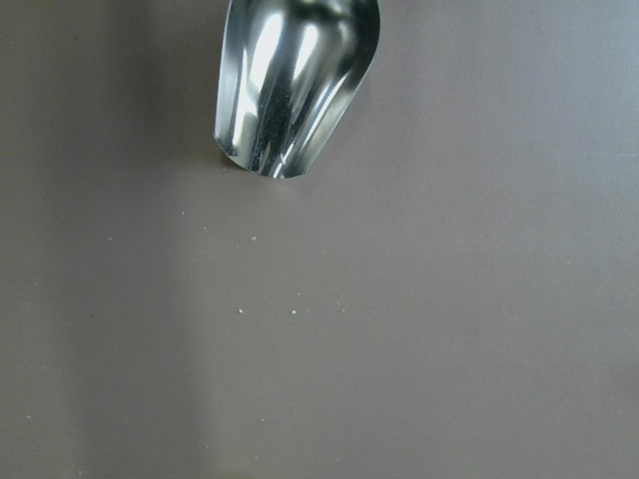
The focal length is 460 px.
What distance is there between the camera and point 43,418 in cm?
33.5

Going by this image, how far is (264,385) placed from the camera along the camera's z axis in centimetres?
34.9

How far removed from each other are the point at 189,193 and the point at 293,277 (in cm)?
9.7

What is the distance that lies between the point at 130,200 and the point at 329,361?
0.618ft

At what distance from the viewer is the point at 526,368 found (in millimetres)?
370

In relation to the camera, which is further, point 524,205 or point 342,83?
point 524,205

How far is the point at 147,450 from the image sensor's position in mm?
345

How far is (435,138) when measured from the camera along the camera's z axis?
34.4 centimetres

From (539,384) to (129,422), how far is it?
0.32m

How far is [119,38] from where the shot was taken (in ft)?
1.03

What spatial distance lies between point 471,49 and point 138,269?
29.1cm

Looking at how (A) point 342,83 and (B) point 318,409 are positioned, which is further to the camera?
(B) point 318,409

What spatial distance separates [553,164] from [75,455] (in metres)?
0.42

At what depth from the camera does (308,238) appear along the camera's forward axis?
0.34 m

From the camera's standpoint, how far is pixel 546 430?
377 millimetres

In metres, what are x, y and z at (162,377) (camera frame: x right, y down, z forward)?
(-0.117, 0.103, 0.340)

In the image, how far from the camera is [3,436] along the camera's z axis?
1.093 feet

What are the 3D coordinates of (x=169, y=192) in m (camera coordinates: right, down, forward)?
(-0.108, -0.033, 0.328)

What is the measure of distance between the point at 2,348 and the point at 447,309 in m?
0.33

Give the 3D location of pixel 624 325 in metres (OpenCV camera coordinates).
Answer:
(0.247, 0.072, 0.375)

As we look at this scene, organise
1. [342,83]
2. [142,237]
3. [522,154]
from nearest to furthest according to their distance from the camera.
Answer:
[342,83]
[142,237]
[522,154]

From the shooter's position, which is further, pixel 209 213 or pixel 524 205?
pixel 524 205

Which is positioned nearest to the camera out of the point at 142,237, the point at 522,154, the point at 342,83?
the point at 342,83
